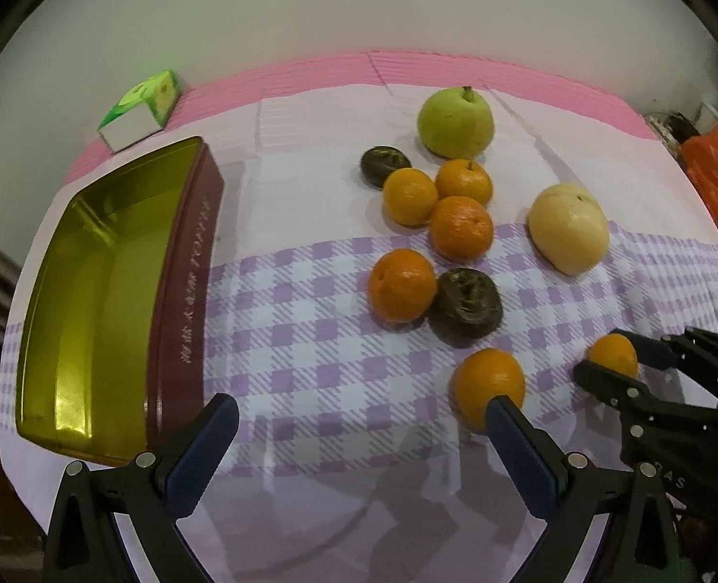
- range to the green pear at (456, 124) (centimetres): 19
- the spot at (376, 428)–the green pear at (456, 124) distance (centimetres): 21
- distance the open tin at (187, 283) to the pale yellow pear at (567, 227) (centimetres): 24
